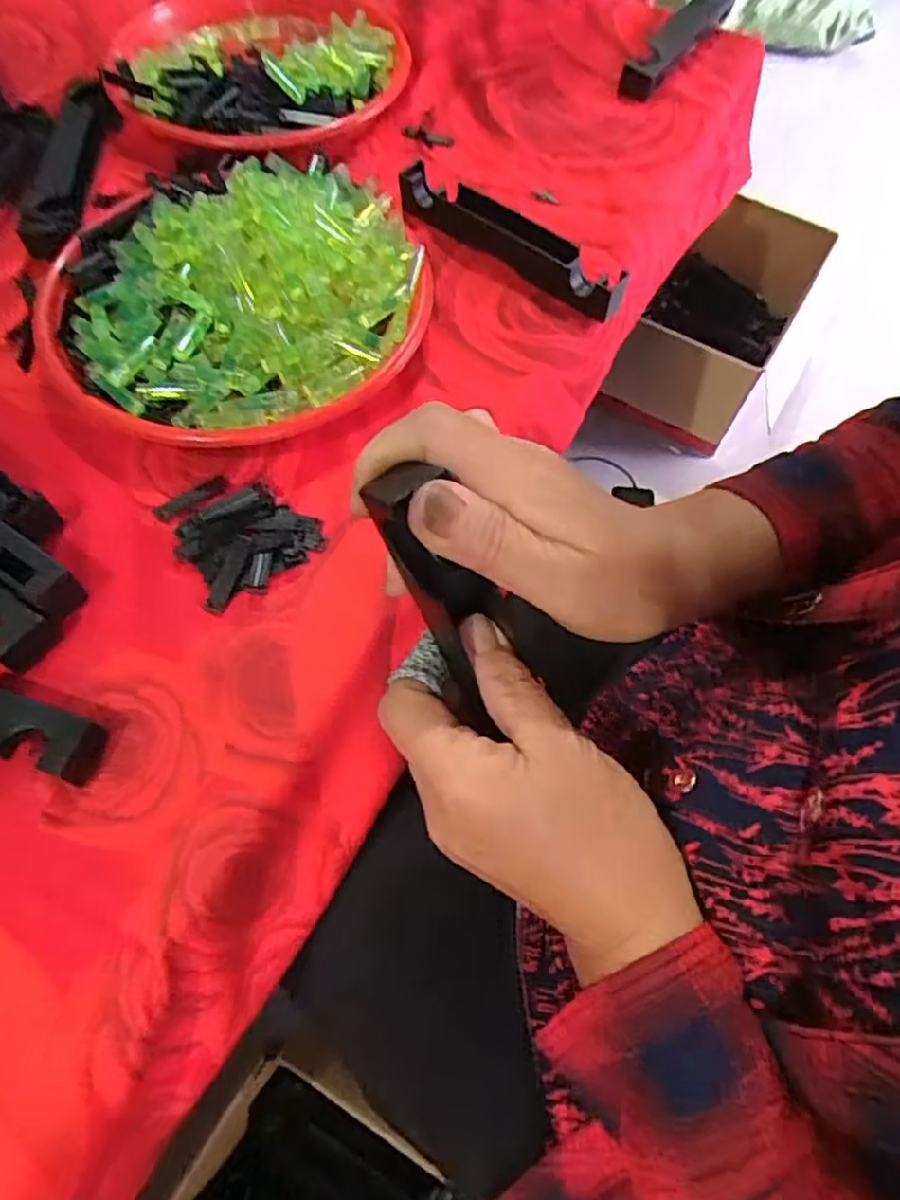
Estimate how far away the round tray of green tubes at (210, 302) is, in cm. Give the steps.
Endpoints: (38, 302), (432, 302)
Physical size ~ 25.7 cm
Size in the image = 432 - 38 = 394 px
Focal length ~ 690 px
Depth = focal length * physical size / size in the image = 690 * 25.7 / 394 = 45.0 cm
